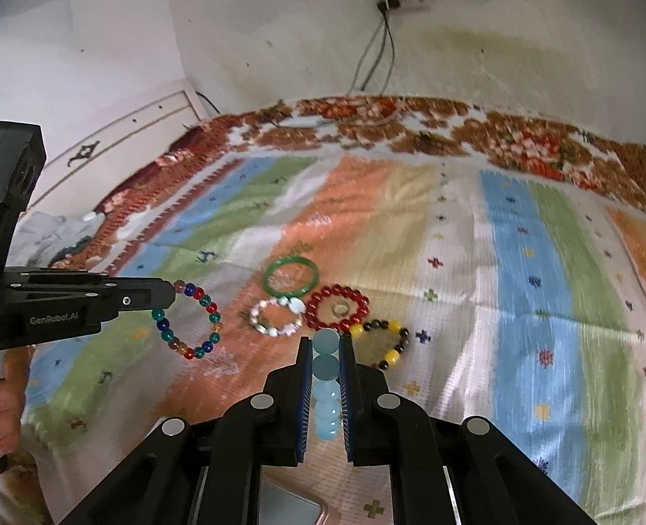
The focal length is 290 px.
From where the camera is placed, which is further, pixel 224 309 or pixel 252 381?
pixel 224 309

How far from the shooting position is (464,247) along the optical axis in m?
0.363

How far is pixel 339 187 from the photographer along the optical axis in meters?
0.542

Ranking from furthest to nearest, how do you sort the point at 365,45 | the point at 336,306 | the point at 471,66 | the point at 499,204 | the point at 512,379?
the point at 365,45 → the point at 471,66 → the point at 499,204 → the point at 336,306 → the point at 512,379

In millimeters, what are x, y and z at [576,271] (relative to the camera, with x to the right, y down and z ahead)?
(369, 6, 297)

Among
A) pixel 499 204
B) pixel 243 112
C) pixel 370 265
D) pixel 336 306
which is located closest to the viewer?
pixel 336 306

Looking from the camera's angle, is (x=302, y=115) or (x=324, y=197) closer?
(x=324, y=197)

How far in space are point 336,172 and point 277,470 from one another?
0.544m

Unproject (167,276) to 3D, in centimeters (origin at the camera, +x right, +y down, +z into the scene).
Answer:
(-24.6, 1.9, 40.9)

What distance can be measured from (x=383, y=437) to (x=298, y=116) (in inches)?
41.01

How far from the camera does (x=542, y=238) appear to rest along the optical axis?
0.359 m

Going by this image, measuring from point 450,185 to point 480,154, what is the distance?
223 millimetres

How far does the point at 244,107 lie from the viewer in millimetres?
1094

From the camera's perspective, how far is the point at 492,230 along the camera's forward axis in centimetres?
38.2

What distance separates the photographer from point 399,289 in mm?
326

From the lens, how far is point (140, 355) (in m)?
0.292

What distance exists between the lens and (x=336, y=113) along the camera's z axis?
2.910 feet

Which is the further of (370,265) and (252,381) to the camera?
(370,265)

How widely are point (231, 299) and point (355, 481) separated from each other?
25.9 centimetres

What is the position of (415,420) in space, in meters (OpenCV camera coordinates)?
(0.025, 0.042, 0.066)

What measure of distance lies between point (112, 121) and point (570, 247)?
1364 mm

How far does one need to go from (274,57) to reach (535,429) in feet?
4.115

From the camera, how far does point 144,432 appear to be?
0.213 meters
